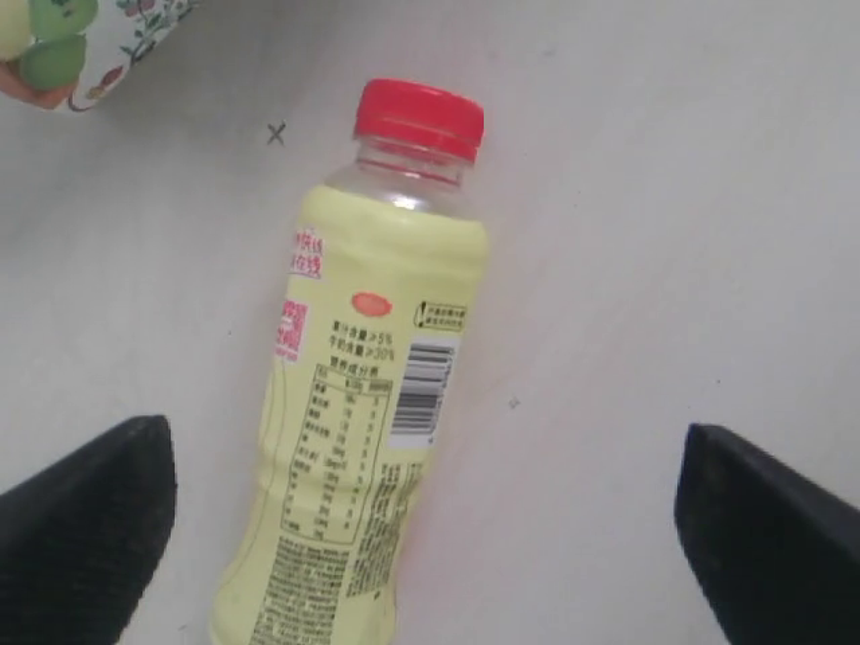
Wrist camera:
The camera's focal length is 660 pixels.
how far ahead along the gripper direction is the red label located at (371,305)
I need it in meters.
Answer:
0.075
The red label located at (371,305), relative to the gripper: left side or right side?
Answer:
left
To line the tool tip up with the yellow-labelled bottle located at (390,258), do you move up or down in the image?
Answer:
up
For alignment with the yellow-labelled bottle, would you move the gripper left or right?
Answer:
left
By how much should the gripper move forward to bring its tips level with the yellow-labelled bottle (meters)?
Answer:
0.078
